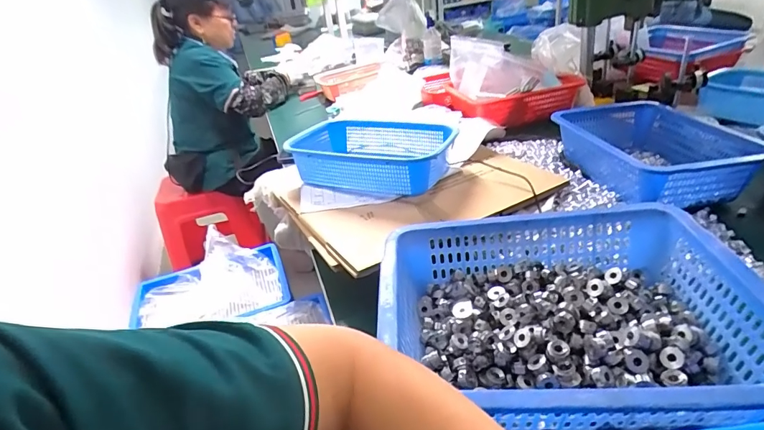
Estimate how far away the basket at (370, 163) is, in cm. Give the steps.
Edge pixels: (283, 149), (446, 157)
True size ≈ 29.6 cm
Size in the image = √((446 − 283)² + (157 − 149)²) = 163 px
Focal length ≈ 440 px
Distance = focal length × true size / size in the image = 440 × 29.6 / 163 = 79.9 cm
